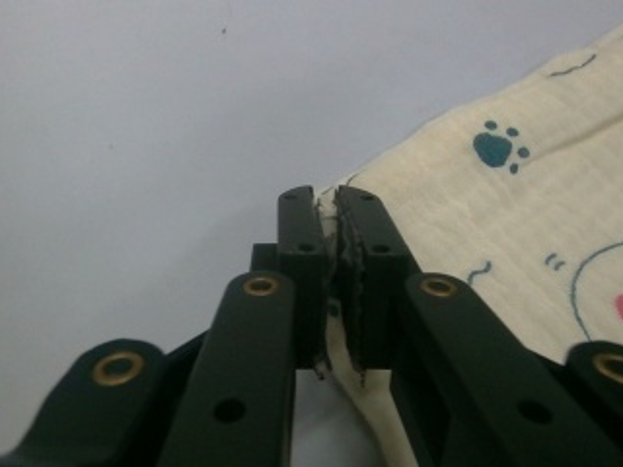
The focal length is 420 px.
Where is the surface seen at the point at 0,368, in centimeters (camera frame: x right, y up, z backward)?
(-7.7, -3.4, -10.2)

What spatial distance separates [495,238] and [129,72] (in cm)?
13.1

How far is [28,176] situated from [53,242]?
0.027 meters

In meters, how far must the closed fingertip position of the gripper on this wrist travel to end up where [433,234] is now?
0.025

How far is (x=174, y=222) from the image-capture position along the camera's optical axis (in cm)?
11.9

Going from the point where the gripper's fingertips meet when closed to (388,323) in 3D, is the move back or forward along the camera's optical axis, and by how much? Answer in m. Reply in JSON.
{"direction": "back", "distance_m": 0.030}

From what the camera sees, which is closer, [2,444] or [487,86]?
[2,444]

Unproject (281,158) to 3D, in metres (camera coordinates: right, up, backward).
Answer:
(-0.009, 0.023, -0.129)

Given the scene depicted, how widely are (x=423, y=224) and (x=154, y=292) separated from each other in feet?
0.234

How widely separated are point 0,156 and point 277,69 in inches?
3.72

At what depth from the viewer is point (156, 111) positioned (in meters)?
0.138

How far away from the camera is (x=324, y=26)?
155mm

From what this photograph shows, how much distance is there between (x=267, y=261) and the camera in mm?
92

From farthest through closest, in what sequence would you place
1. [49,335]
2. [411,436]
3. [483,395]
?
[49,335] > [411,436] > [483,395]

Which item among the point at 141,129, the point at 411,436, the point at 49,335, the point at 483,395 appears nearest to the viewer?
the point at 483,395

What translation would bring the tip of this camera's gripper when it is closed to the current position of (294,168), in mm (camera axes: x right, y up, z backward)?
(-11, 22, -15)

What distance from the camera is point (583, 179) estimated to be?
0.405ft

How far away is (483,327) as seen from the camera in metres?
0.065

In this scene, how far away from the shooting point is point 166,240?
11.7 cm

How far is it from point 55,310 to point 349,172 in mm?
89

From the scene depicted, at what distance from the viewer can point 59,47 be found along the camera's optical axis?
153mm

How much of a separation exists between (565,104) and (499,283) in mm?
69

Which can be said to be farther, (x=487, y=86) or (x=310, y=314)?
(x=487, y=86)

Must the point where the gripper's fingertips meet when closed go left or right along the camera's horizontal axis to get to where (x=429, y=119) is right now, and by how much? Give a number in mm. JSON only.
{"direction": "right", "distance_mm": 31}

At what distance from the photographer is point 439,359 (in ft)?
0.201

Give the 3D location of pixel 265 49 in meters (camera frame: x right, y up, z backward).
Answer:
(-0.016, 0.066, -0.150)
